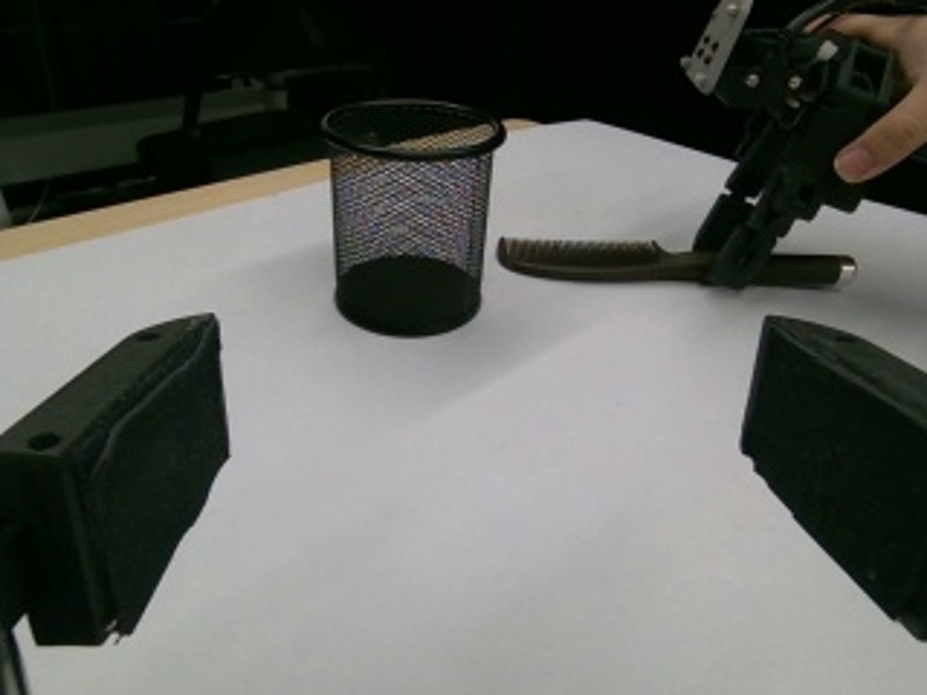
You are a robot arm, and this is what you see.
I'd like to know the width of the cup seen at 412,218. roughly 7.5 cm
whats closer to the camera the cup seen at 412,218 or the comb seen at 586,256 It looks like the cup is nearer.
